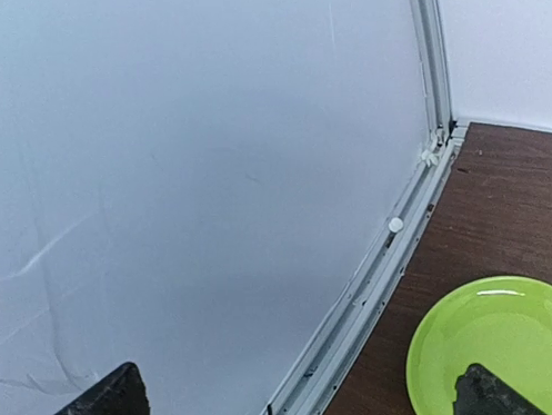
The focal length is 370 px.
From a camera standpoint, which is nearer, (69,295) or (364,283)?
(69,295)

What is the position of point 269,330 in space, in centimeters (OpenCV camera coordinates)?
(-0.6, 9.7, 28.4)

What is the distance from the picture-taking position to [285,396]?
296 millimetres

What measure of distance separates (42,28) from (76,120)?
1.77 inches

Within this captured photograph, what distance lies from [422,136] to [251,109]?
32.9 centimetres

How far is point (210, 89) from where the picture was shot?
20.6cm

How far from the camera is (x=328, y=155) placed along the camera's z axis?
310mm

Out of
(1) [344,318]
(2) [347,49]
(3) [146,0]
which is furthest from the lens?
(1) [344,318]

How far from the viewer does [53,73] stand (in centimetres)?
13.7

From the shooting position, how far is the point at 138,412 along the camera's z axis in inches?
3.70

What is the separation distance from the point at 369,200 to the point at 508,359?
8.31 inches

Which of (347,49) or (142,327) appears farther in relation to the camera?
(347,49)

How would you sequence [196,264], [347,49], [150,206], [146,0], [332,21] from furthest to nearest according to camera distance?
[347,49] > [332,21] > [196,264] > [150,206] > [146,0]

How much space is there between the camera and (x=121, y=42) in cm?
15.8

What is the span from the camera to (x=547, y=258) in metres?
0.275

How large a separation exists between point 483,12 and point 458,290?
1.124 feet

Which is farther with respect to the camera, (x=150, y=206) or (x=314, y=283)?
(x=314, y=283)

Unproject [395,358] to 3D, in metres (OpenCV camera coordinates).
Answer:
(0.093, 0.120, 0.269)

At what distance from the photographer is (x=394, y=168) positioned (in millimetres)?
419

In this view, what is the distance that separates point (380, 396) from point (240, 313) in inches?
4.87

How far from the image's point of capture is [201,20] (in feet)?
0.622

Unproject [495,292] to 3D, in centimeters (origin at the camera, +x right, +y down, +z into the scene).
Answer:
(17.7, 7.0, 26.1)

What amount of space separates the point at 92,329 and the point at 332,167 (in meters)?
0.228
